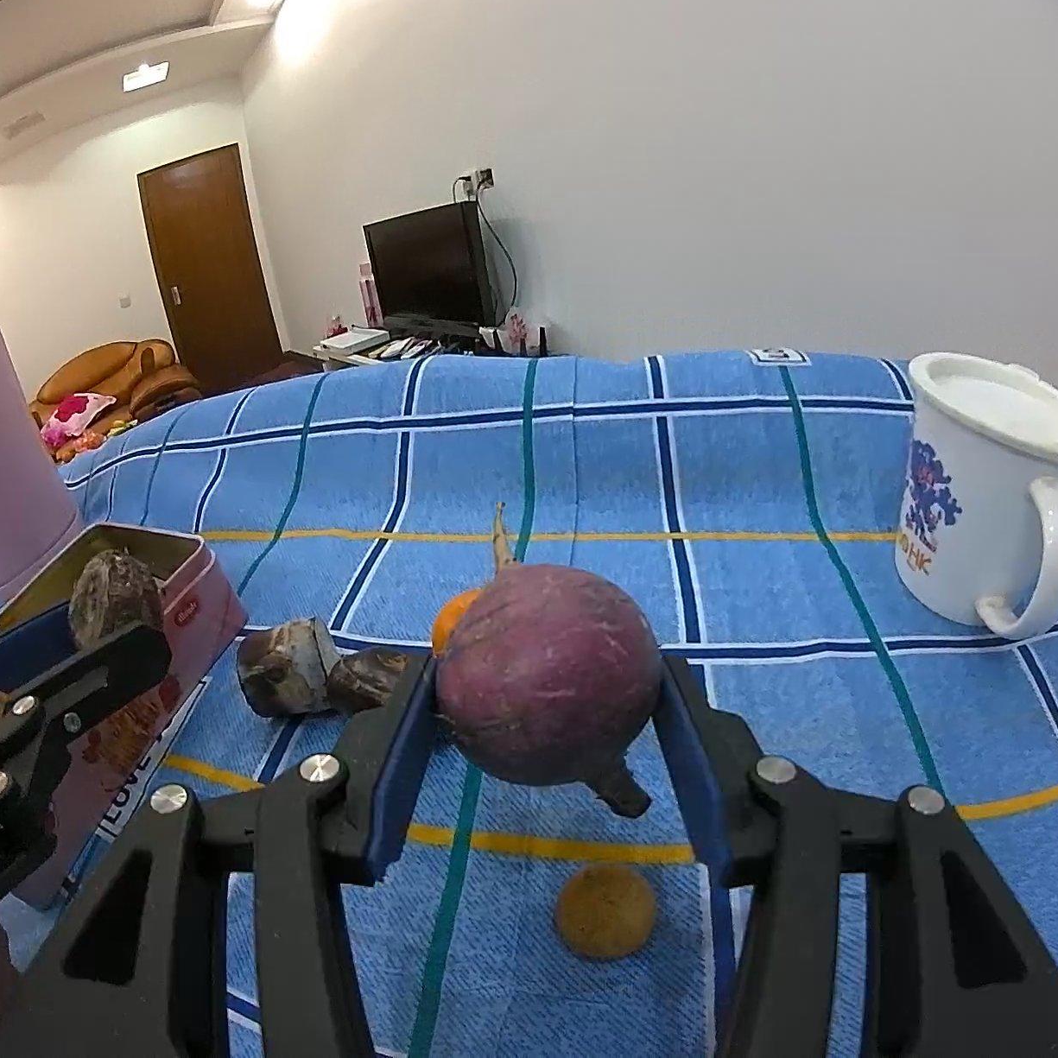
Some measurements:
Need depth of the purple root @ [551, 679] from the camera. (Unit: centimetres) That's 9.0 centimetres.
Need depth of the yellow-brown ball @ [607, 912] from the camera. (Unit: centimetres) That's 10.4 centimetres.
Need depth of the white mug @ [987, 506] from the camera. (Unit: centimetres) That's 14.7 centimetres.
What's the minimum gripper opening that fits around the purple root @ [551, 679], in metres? Maybe 0.044 metres.
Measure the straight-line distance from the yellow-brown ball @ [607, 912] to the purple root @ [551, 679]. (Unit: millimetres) I'd say 69 millimetres.
